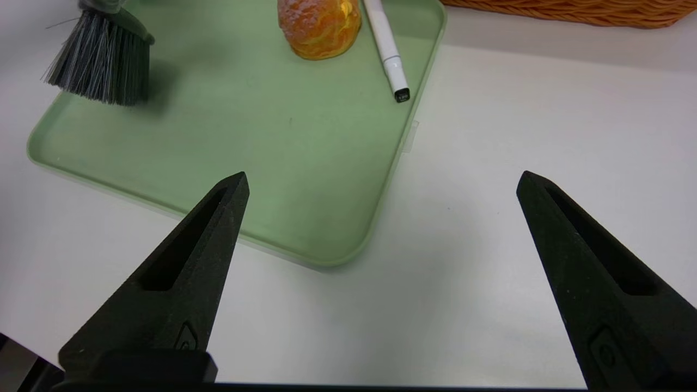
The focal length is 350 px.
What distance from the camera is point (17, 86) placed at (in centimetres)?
42.0

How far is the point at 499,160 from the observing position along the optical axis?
10.53 inches

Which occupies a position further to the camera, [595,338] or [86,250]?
[86,250]

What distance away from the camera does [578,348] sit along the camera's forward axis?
0.081m

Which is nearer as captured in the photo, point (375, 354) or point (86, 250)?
point (375, 354)

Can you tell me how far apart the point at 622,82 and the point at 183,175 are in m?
0.372

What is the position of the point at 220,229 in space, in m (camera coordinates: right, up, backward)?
(-0.036, -0.009, -0.097)

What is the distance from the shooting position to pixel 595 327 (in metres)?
0.074

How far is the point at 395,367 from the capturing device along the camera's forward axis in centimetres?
23.0

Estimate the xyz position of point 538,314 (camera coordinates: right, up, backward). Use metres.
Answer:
(0.120, -0.074, -0.224)

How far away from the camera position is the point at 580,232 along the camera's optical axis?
0.284 feet

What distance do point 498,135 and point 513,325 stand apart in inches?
5.51

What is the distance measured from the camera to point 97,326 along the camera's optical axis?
2.56 inches

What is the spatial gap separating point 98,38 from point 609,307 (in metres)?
0.376

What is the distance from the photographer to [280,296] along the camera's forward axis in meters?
0.263

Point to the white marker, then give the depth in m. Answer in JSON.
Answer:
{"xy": [387, 46], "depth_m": 0.302}

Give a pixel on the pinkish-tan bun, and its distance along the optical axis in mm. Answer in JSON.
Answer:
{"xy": [319, 25], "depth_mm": 301}

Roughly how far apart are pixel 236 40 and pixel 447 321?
339 mm
